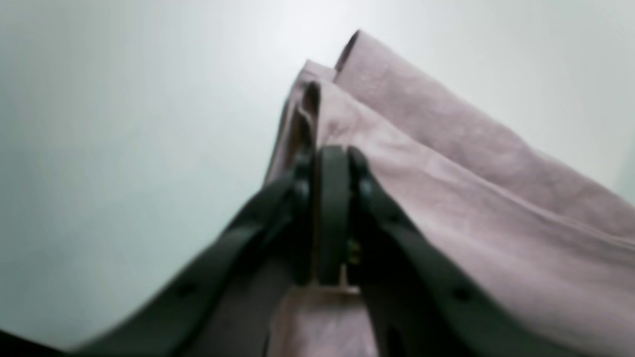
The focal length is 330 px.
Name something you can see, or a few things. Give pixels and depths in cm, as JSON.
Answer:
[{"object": "t-shirt", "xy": [474, 209], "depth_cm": 16.5}]

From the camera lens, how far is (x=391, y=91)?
0.543 ft

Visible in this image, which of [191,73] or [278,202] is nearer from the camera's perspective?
[278,202]

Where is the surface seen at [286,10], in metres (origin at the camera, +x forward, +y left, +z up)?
(0.158, 0.015, 0.079)

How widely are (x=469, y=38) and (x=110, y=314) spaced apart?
0.716 ft

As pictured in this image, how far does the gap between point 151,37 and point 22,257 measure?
0.346 feet

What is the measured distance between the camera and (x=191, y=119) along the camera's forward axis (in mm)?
147

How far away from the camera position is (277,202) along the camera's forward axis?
93 millimetres

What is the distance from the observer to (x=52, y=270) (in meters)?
0.135

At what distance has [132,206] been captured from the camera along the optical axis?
141 mm

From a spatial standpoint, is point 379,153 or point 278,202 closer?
point 278,202

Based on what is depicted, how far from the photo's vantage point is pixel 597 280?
0.602 feet

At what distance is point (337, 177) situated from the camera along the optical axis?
0.329 feet

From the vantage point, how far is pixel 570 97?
18.8cm

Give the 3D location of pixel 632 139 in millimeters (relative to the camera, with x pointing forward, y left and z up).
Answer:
(196, -193, 24)

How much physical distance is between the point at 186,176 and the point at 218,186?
14 millimetres

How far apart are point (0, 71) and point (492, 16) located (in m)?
0.232

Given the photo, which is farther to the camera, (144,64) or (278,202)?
(144,64)
